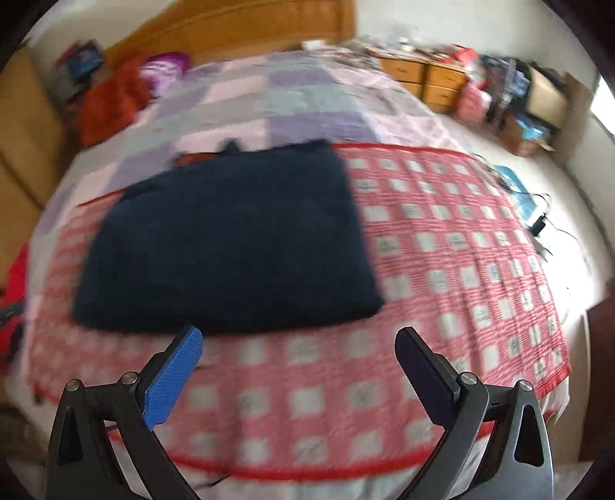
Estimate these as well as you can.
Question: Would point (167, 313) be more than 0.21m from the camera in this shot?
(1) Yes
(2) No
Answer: 1

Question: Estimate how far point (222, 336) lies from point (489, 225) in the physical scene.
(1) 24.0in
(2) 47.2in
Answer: 1

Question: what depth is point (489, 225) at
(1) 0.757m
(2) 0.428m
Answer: 2

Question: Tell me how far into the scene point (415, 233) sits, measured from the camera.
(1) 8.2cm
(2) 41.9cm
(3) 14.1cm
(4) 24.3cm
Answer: 2

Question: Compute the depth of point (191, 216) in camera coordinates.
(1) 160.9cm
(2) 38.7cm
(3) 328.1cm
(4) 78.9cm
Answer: 2

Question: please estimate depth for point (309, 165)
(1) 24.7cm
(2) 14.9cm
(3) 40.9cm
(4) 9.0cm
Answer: 3

